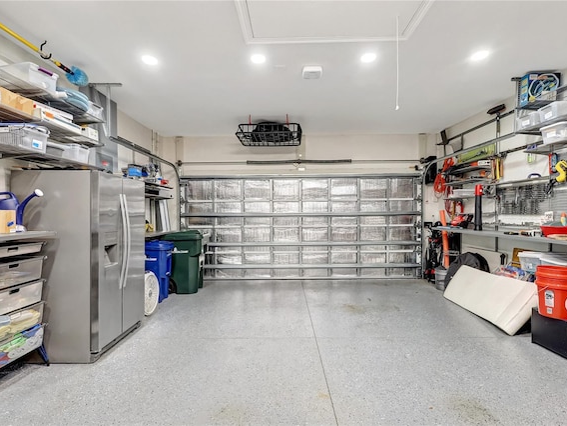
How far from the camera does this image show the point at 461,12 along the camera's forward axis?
2151mm

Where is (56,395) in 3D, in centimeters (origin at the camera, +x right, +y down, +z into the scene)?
(-166, 133, 204)

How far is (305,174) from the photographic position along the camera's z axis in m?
5.62

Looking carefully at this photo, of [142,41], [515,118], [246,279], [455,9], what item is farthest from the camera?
[246,279]

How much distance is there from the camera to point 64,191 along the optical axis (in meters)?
2.44

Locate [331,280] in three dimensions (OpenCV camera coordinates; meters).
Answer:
(0.97, 1.36, 5.58)

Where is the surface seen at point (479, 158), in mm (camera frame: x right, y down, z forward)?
(3105, -861, 4377)

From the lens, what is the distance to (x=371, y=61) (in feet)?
9.44

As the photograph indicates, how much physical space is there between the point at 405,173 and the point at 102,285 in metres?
5.31

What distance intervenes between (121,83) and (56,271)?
2.25 m

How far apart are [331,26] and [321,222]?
3855mm

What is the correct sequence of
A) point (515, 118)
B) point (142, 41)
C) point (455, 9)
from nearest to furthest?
point (455, 9) < point (142, 41) < point (515, 118)

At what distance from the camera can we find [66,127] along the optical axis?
249 centimetres

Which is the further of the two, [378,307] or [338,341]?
[378,307]

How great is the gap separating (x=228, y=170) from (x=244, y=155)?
0.45 m

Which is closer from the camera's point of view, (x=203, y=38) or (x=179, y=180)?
(x=203, y=38)

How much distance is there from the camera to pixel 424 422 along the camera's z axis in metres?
1.74

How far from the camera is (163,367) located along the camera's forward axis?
2.39m

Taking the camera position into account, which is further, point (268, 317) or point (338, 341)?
point (268, 317)

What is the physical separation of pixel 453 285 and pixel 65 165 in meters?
5.31

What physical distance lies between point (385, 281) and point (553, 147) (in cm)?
330

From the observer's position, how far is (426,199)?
18.4 ft

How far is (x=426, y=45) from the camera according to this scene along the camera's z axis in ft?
8.51
